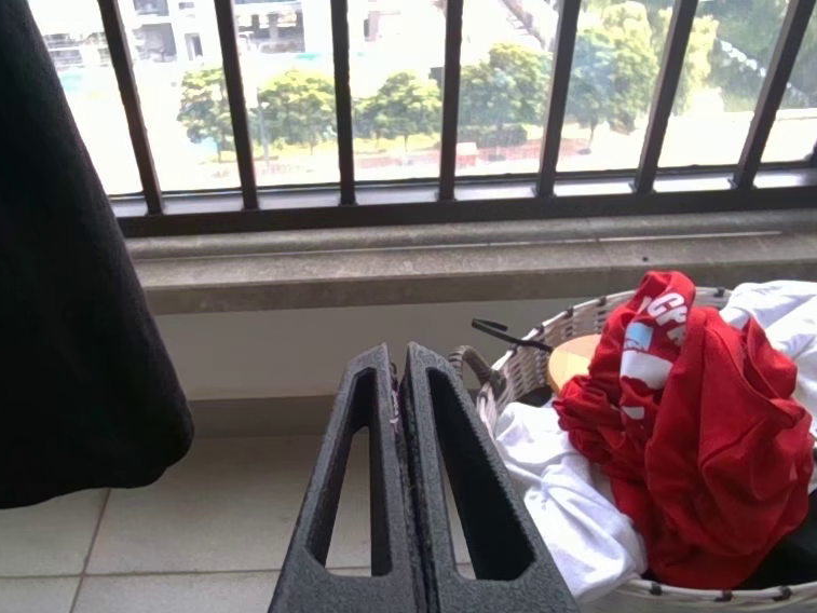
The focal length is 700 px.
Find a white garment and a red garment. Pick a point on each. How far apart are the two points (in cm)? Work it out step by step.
White garment: at (585, 530), depth: about 49.9 cm
Red garment: at (705, 457), depth: about 46.1 cm
Offset in the image plane: about 8.6 cm
Depth offset = 49.9 - 46.1 = 3.8 cm
Total distance = sqrt(offset in the image plane^2 + depth offset^2) = sqrt(8.6^2 + 3.8^2) = 9.4 cm
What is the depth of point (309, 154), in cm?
91.9
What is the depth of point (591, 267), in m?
0.86
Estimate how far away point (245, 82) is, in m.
0.85
